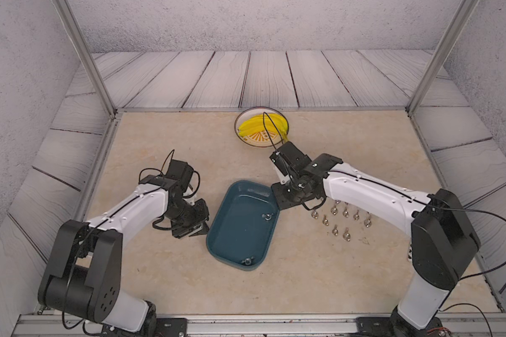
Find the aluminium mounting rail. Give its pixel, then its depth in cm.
(208, 335), 76.1 cm
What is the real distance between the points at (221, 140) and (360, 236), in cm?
54.4
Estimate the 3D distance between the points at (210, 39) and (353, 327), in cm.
90.9
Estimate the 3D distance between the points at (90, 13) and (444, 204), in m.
1.032
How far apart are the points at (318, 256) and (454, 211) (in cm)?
46.2
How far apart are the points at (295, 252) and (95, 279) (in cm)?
57.6
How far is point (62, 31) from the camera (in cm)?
96.8
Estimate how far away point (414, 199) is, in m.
0.503
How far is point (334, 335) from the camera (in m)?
0.758
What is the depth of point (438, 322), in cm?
75.8
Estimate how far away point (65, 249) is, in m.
0.456
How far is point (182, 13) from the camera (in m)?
0.978
